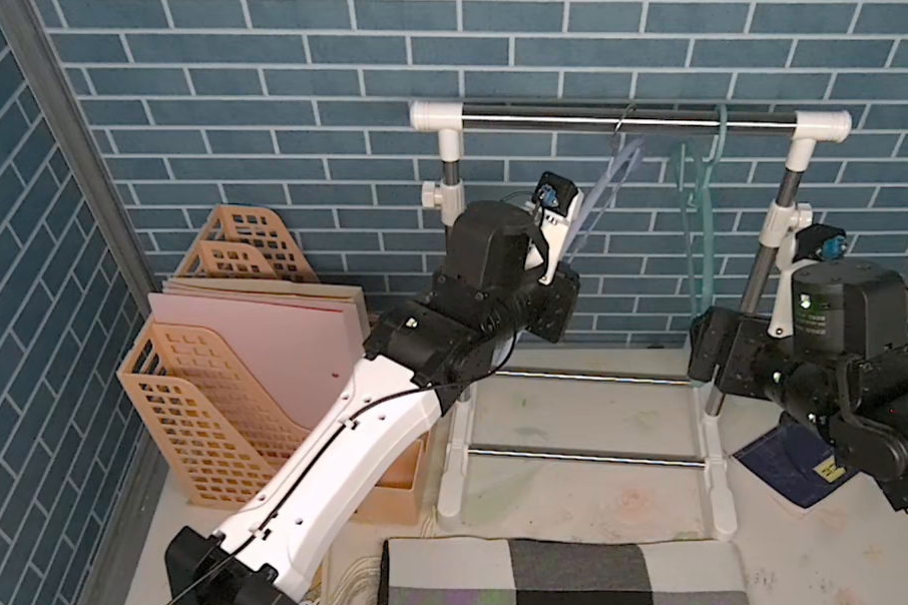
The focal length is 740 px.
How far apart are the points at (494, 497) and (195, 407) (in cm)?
41.7
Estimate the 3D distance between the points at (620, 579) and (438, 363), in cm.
51.1
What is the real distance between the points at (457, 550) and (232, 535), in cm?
50.3
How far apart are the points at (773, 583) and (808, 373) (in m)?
0.51
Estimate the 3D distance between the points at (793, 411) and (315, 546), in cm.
36.4
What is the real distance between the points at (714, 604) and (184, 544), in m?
0.66
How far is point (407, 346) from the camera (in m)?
0.56
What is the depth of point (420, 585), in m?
0.93
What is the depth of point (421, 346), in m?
0.56
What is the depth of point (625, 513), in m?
1.04
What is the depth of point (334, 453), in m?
0.52
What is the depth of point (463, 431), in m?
1.07
